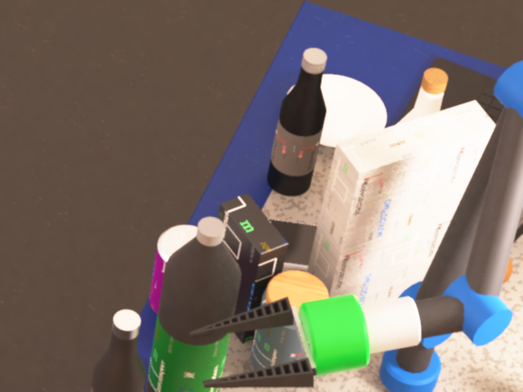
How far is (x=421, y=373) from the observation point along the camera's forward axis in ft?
8.626

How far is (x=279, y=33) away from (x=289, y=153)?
133.4 centimetres

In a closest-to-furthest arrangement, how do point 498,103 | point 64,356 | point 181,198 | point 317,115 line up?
point 317,115, point 498,103, point 64,356, point 181,198

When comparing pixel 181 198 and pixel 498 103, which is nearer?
pixel 498 103

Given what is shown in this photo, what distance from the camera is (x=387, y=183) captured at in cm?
253.7

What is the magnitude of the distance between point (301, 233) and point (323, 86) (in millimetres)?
283

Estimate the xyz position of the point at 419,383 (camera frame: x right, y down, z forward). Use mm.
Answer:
(195, 231, 2621)

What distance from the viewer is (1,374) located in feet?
11.322

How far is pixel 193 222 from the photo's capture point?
2.798 metres

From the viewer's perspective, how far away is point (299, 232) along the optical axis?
110.26 inches

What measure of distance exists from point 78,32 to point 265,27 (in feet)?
1.190

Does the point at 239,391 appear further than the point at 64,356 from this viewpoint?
No

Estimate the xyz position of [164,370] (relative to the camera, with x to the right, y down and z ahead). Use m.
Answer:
(-0.114, 0.206, 2.506)

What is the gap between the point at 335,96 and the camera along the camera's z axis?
117.74 inches

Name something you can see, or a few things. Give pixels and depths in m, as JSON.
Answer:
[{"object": "bottle", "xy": [299, 129], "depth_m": 2.762}]

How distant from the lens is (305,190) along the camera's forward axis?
285.9 centimetres

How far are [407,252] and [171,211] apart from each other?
1.129 metres

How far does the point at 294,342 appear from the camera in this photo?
256.3 cm
